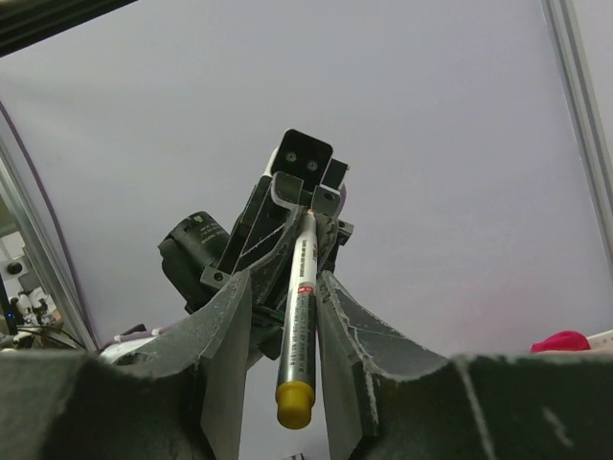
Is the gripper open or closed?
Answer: It is mostly closed, with its fingers close around a marker-like object.
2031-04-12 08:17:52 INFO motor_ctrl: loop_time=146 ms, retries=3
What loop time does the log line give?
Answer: 146 ms
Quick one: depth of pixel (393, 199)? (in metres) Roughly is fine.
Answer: 0.79 meters
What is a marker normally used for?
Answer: Writing or drawing
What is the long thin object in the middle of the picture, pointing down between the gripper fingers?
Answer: A marker or pen with a yellow end
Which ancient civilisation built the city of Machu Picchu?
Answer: The Inca
